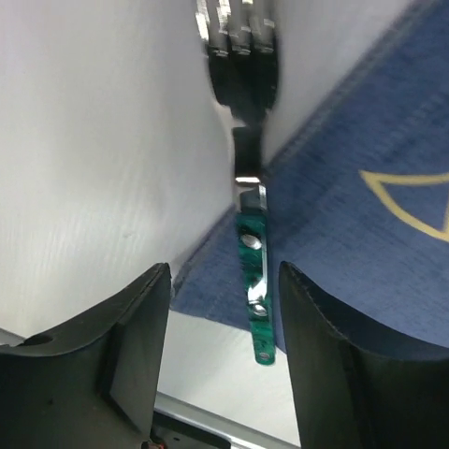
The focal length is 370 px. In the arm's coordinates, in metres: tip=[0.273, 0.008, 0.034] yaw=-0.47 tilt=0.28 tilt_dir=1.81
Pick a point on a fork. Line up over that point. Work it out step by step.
Fork: pixel (238, 32)
Spot straight below the gripper: (230, 245)
Gap right in the picture ≈ 0.003 m
Gap up in the picture ≈ 0.085 m
Picture right, in the arm's axes = (cos(yaw), sin(yaw)) = (cos(-0.47), sin(-0.47)) = (0.892, -0.453)
Picture up, in the arm's axes = (-sin(yaw), cos(yaw)) = (0.453, 0.892)
Move = gap right × picture right + gap up × picture up = 0.003 × (0.892, -0.453) + 0.085 × (0.453, 0.892) = (0.041, 0.074) m
Goal = tip + move = (0.273, 0.008) + (0.041, 0.074) = (0.314, 0.082) m
Length of the move = √(0.041² + 0.074²) = 0.085 m
Lined up to begin with (within 0.02 m)? 0.085 ≥ 0.02, so no
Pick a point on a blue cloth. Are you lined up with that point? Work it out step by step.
Blue cloth: pixel (439, 285)
Spot straight below the gripper: (230, 245)
Gap right in the picture ≈ 0.089 m
Gap up in the picture ≈ -0.009 m
Picture right, in the arm's axes = (cos(yaw), sin(yaw)) = (cos(-0.47), sin(-0.47)) = (0.892, -0.453)
Picture up, in the arm's axes = (-sin(yaw), cos(yaw)) = (0.453, 0.892)
Move = gap right × picture right + gap up × picture up = 0.089 × (0.892, -0.453) + (-0.009) × (0.453, 0.892) = (0.075, -0.048) m
Goal = tip + move = (0.273, 0.008) + (0.075, -0.048) = (0.348, -0.040) m
Length of the move = √(0.075² + (-0.048)²) = 0.089 m
Lined up (within 0.02 m)? 0.089 ≥ 0.02, so no
